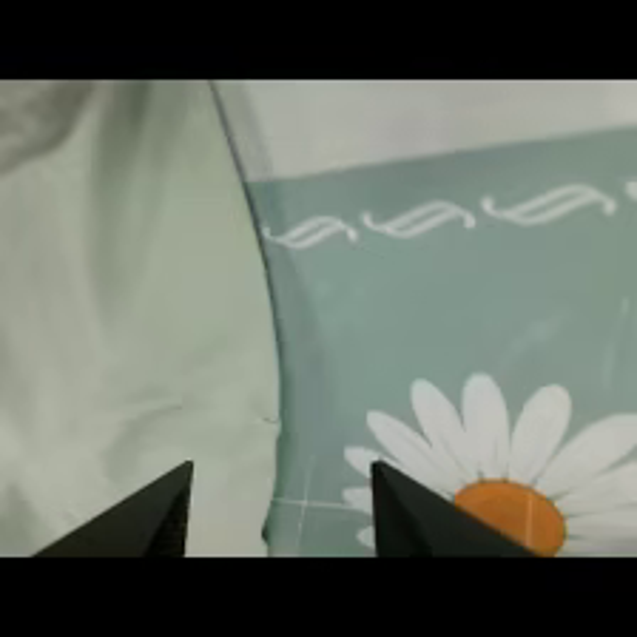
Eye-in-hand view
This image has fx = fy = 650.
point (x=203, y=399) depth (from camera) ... 26.8 cm
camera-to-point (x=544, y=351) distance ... 19.3 cm
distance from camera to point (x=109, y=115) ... 22.5 cm
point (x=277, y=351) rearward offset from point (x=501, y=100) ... 6.8 cm
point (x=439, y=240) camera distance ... 19.3 cm
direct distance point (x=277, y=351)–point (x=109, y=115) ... 10.1 cm
